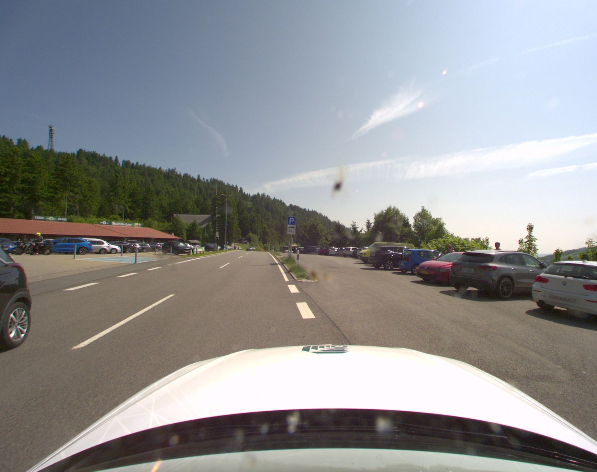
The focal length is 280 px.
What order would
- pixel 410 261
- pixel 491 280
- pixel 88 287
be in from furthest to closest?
pixel 410 261 → pixel 88 287 → pixel 491 280

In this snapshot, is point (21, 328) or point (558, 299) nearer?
point (21, 328)

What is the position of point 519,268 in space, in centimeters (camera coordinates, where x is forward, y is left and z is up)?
(872, -744, -108)

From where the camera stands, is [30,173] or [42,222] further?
[30,173]

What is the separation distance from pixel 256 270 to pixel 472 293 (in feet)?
33.9

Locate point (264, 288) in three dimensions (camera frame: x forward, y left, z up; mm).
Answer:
(9224, 1084, -1685)

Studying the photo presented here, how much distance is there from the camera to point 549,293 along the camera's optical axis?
20.4 feet

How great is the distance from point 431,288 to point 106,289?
11.1 meters

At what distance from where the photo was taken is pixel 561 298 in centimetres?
613

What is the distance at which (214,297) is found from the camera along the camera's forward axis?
7.87 metres

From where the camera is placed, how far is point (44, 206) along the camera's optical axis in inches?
3277

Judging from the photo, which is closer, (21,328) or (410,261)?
(21,328)

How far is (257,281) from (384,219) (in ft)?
125

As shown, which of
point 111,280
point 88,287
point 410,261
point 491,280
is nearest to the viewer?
point 491,280

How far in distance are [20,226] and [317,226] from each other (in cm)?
6080

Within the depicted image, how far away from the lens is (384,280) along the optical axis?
39.9 ft

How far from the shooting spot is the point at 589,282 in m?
5.74

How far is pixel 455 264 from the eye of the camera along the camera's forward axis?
9573mm

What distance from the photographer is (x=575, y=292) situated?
5.92m

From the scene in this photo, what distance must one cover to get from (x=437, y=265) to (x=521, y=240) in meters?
13.0

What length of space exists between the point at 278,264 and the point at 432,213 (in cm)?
3348

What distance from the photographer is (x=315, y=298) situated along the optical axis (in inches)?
301

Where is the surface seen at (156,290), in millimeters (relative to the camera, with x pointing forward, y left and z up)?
(8994, 4339, -1678)
